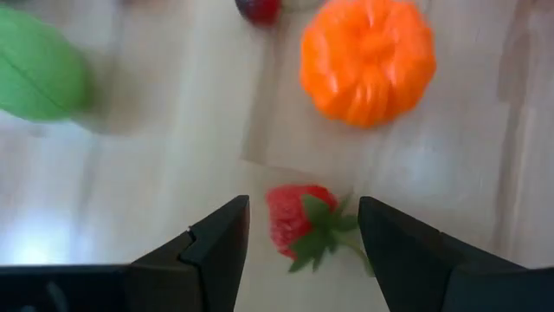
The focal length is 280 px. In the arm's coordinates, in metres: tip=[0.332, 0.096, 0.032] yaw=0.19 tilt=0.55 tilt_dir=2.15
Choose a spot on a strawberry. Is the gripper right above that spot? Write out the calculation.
Strawberry: pixel (298, 223)
Spot straight below the gripper: (305, 207)
Error right in the picture ≈ -0.003 m
Error up in the picture ≈ -0.006 m
Picture right, in the arm's axes = (cos(yaw), sin(yaw)) = (cos(0.19), sin(0.19)) = (0.982, 0.189)
Picture up, in the arm's axes = (-sin(yaw), cos(yaw)) = (-0.189, 0.982)
Move = error right × picture right + error up × picture up = -0.003 × (0.982, 0.189) + (-0.006) × (-0.189, 0.982) = (-0.002, -0.006) m
Goal = tip + move = (0.332, 0.096) + (-0.002, -0.006) = (0.330, 0.090) m
Length of the move = √((-0.002)² + (-0.006)²) = 0.006 m
Lined up (within 0.02 m)? 0.006 < 0.02, so yes
